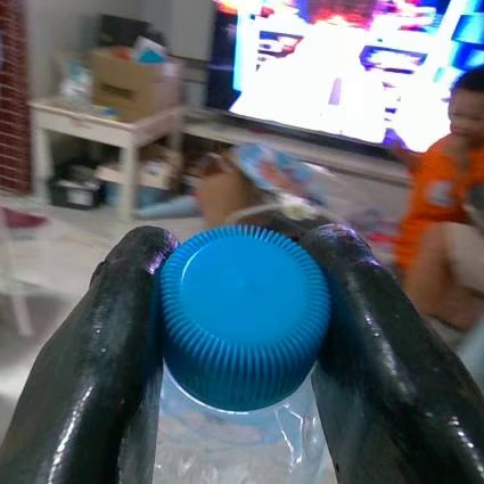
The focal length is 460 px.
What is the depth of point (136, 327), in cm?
6.4
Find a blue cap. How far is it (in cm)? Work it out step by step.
Pixel: (244, 294)
Edges: (242, 226), (249, 410)
Apparent size = √((249 − 242)² + (410 − 226)²) = 184 px
Physical size ≈ 3.1 cm
Distance from the camera = focal length × physical size / apparent size = 460 × 3.1 / 184 = 7.8 cm
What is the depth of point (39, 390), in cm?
6.0
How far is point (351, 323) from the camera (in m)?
0.067
